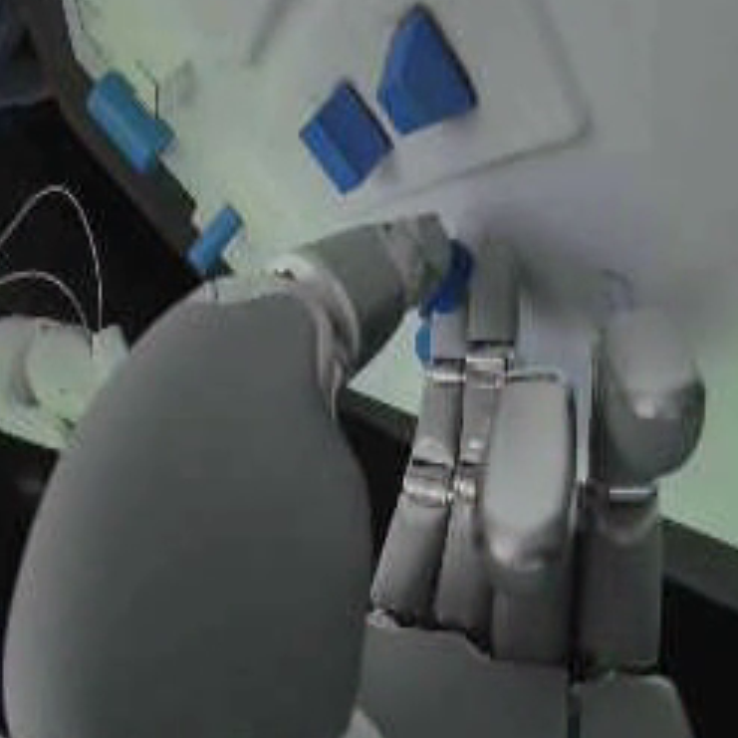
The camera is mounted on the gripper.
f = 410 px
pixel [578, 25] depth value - 6.5 centimeters
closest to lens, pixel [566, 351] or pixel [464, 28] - pixel [464, 28]
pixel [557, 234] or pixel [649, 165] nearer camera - pixel [649, 165]
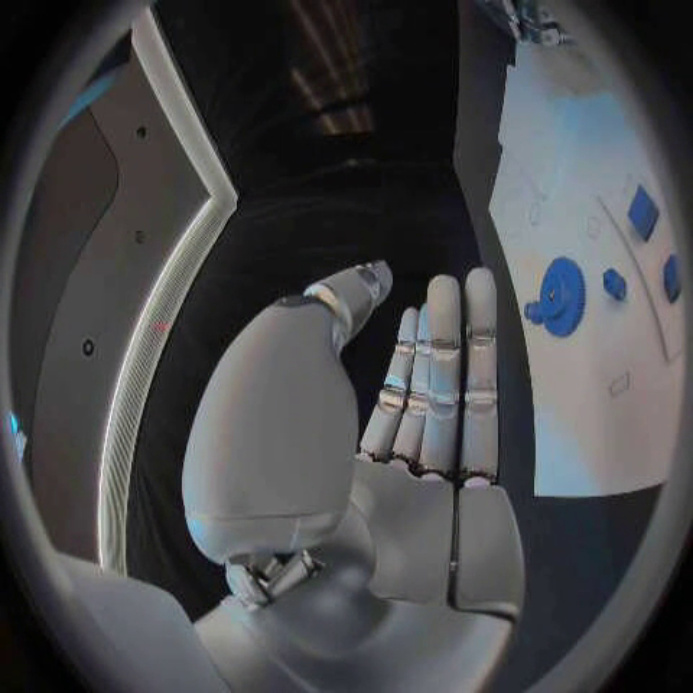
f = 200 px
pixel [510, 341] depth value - 24.2 centimeters
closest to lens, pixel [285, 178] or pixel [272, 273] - pixel [272, 273]
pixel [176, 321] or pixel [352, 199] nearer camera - pixel [352, 199]
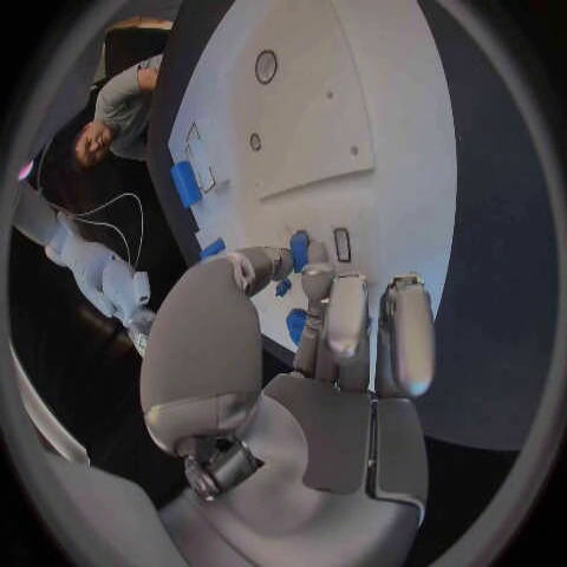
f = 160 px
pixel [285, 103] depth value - 8.4 centimeters
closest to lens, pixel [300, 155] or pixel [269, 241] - pixel [300, 155]
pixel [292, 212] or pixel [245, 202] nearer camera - pixel [292, 212]
